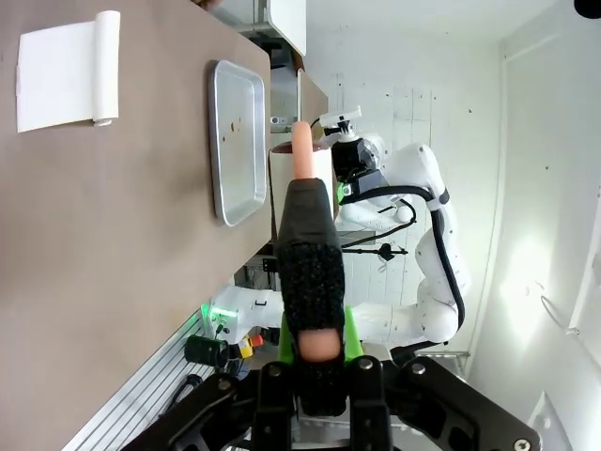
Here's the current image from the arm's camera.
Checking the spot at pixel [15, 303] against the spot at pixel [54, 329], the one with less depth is the spot at pixel [15, 303].
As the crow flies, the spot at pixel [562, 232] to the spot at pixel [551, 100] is 4 feet.
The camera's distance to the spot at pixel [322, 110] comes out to 9 feet.
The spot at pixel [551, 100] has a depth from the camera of 7 feet.
